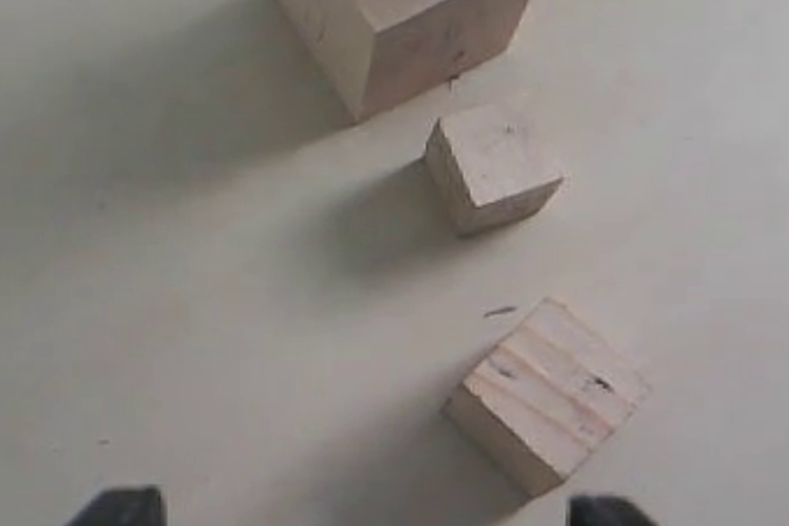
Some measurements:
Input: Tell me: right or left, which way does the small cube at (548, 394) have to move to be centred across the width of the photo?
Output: Left
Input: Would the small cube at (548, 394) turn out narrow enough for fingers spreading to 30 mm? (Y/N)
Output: N
